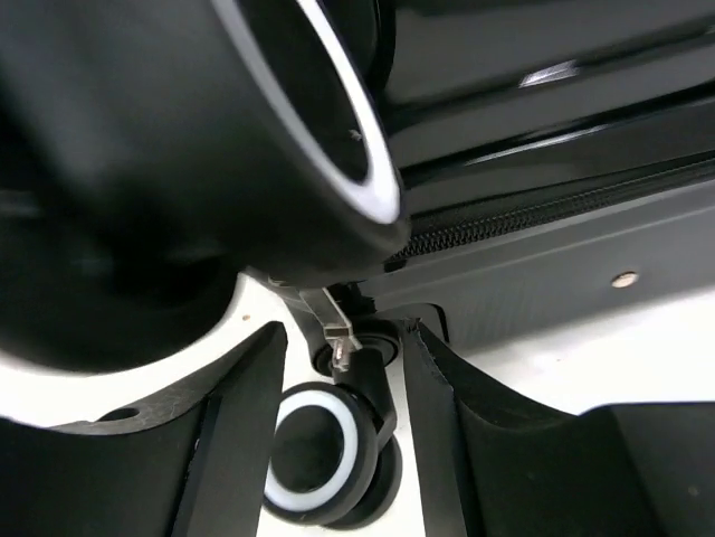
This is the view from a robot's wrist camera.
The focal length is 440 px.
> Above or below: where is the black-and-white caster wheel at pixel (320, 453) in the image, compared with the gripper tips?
Below.
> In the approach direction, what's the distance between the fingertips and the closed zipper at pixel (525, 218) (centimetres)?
About 3.7 cm.
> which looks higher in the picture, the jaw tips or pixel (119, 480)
The jaw tips.
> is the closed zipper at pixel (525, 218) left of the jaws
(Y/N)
N.
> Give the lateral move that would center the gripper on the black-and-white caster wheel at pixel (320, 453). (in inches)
Left 0.4 in.
